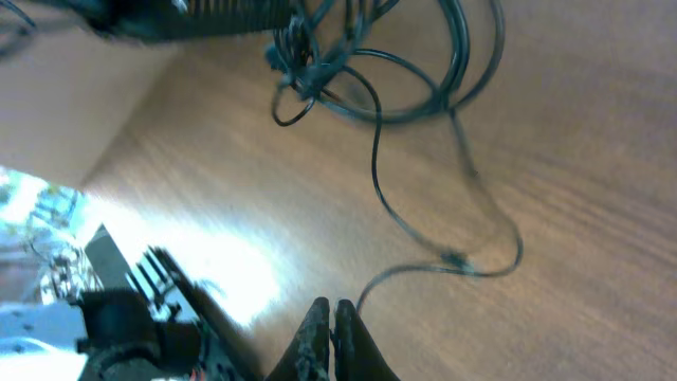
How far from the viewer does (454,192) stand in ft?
1.209

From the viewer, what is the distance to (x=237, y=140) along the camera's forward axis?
56.6 cm

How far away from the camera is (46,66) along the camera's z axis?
62.6 cm

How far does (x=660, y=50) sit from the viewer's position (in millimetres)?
327

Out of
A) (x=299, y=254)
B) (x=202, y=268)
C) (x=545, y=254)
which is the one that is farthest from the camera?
(x=202, y=268)

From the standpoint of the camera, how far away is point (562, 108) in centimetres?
34.8

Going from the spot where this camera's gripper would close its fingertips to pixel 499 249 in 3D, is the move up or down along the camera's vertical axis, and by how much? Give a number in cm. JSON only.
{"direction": "down", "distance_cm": 2.2}

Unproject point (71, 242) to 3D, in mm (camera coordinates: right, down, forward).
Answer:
(-1674, 335, 2155)

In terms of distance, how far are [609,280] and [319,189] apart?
0.309 metres

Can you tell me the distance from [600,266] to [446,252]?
0.127m

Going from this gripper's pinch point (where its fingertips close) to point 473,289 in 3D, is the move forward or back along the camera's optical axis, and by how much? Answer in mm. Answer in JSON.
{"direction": "forward", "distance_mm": 231}

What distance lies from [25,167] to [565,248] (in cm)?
89.9

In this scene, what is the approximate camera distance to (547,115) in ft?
1.157

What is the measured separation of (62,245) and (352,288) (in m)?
2.485

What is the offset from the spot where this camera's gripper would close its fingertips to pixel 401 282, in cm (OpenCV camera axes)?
(6.9, 6.2, 26.5)

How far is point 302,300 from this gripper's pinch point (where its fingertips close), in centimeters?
32.7

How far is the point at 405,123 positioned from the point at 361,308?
227 millimetres

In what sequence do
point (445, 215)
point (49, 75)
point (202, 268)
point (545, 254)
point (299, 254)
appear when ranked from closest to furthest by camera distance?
point (545, 254) < point (445, 215) < point (299, 254) < point (202, 268) < point (49, 75)

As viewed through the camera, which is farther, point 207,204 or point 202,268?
point 207,204

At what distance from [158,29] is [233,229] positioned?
1.224 feet

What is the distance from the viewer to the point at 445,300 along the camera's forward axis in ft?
1.093

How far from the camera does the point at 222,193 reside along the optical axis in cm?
53.5

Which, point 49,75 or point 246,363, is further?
point 49,75

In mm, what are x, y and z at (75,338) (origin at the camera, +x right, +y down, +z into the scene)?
(-213, 121, 278)

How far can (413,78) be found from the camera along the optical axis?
0.448 m

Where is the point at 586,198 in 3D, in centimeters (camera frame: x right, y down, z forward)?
(22.9, 0.8, 31.0)

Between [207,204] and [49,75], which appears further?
[49,75]
